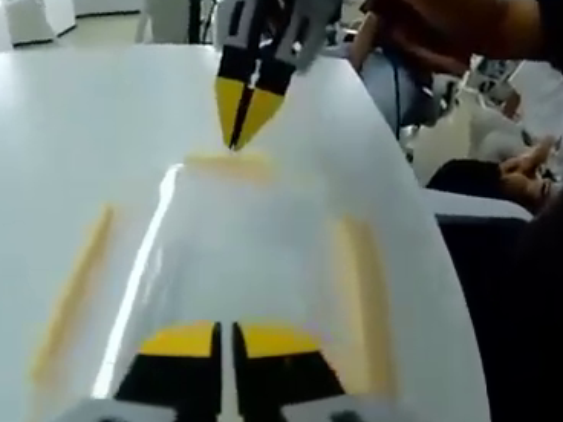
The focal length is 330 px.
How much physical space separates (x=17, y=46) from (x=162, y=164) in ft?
14.84

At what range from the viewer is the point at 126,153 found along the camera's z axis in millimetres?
327

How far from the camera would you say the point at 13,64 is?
50.0 centimetres

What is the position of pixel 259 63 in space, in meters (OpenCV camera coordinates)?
(-0.014, -0.107, 0.217)

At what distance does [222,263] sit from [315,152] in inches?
7.52

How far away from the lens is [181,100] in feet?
1.40

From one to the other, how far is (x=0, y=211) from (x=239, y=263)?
24.8 centimetres

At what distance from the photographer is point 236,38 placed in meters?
0.19

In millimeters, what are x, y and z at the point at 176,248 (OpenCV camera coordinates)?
(-85, 32, 253)

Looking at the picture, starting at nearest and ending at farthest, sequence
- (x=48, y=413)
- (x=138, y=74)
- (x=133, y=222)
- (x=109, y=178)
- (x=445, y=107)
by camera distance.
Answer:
(x=48, y=413) → (x=133, y=222) → (x=109, y=178) → (x=138, y=74) → (x=445, y=107)

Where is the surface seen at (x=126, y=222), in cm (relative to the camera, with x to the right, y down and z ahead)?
(-13.5, 1.3, 26.0)

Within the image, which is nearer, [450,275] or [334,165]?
[450,275]

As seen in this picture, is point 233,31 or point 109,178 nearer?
point 233,31

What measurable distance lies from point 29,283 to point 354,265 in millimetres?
269

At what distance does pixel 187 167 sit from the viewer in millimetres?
325

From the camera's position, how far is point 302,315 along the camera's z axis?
0.23m

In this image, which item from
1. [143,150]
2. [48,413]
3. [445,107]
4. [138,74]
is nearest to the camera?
[48,413]

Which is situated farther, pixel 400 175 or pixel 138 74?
pixel 138 74

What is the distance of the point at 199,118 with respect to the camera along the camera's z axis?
1.303 feet

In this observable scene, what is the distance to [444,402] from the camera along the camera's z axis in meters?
0.18

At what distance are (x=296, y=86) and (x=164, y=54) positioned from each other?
0.953 feet

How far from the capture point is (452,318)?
0.24 m

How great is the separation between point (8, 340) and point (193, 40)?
0.91 meters
